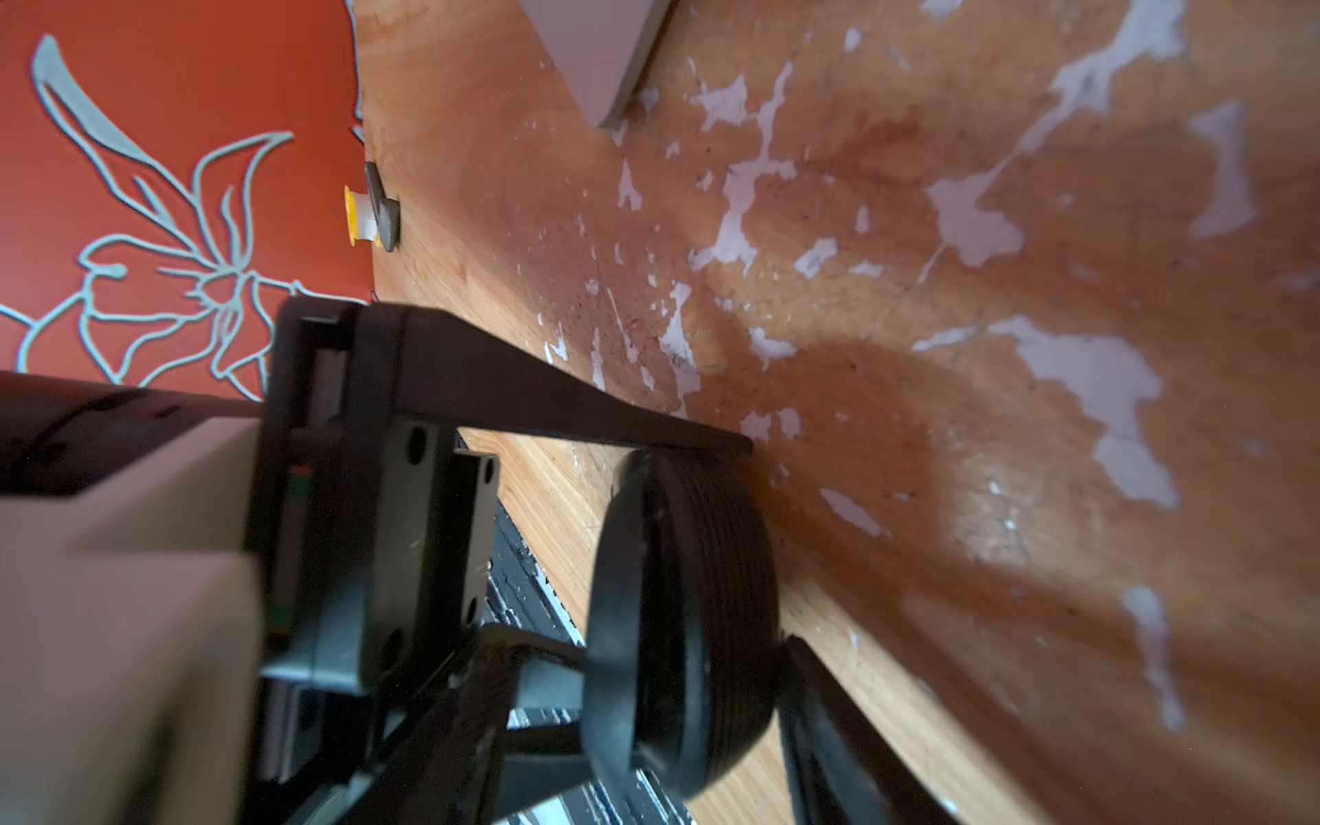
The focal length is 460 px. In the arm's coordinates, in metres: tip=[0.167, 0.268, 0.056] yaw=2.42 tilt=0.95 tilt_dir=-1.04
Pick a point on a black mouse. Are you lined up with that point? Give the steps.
Black mouse: pixel (678, 621)
Where the gripper would land if it went straight down: (784, 588)
Error right in the image ≈ 0.012 m, after correcting for the viewing angle (in raw pixels, the point is left of the landing spot)
Error up in the image ≈ 0.018 m, after correcting for the viewing angle (in raw pixels, the point is below the landing spot)
Image right, in the arm's axes = (cos(yaw), sin(yaw)) = (cos(2.42), sin(2.42)) = (-0.751, 0.661)
Image up, in the arm's axes = (-sin(yaw), cos(yaw)) = (-0.661, -0.751)
Move = error right * image right + error up * image up = 0.012 * (-0.751, 0.661) + 0.018 * (-0.661, -0.751) = (-0.021, -0.006) m
Target = tip + move = (0.167, 0.268) + (-0.021, -0.006) = (0.146, 0.262) m
Distance to move = sqrt((-0.021)^2 + (-0.006)^2) = 0.022 m
Lined up (within 0.02 m)? 0.022 >= 0.02, so no
